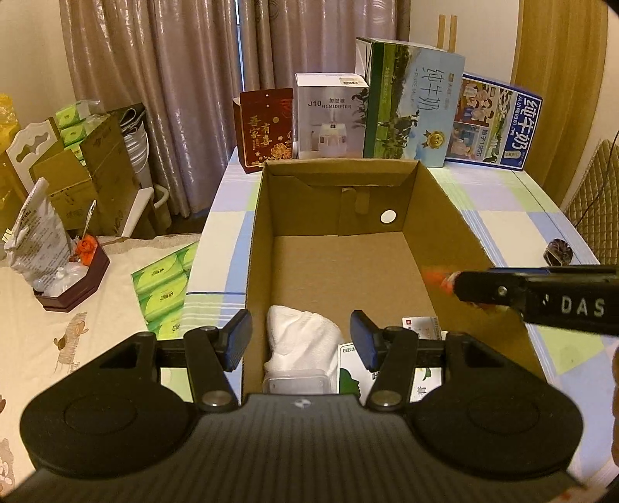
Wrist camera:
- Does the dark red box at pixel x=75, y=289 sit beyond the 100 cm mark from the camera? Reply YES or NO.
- NO
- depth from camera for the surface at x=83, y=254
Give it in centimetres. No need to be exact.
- I'd estimate 72 cm.
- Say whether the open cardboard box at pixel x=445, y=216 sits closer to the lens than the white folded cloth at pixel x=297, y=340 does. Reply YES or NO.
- NO
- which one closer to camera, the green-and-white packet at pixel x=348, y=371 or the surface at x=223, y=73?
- Looks like the green-and-white packet at pixel x=348, y=371.
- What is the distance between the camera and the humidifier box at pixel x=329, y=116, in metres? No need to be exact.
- 0.51 m.
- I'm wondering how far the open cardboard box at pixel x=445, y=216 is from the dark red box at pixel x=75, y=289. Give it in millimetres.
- approx 911 mm
